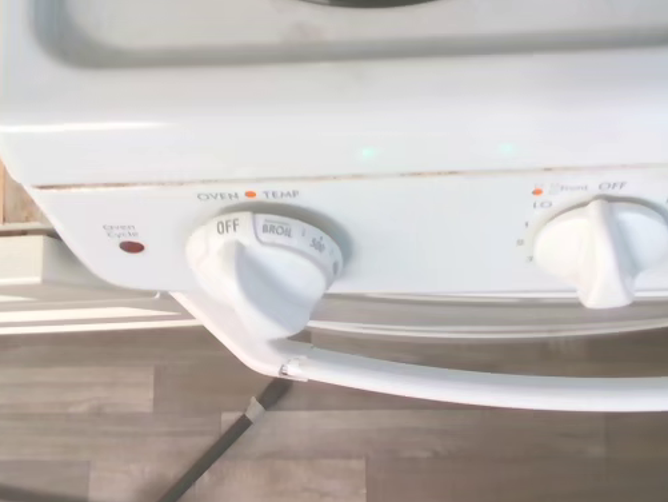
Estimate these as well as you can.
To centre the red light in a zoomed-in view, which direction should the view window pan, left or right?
Left
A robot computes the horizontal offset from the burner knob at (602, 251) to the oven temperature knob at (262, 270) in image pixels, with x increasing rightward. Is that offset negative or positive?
Negative
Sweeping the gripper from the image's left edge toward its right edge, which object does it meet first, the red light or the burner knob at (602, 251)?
The red light
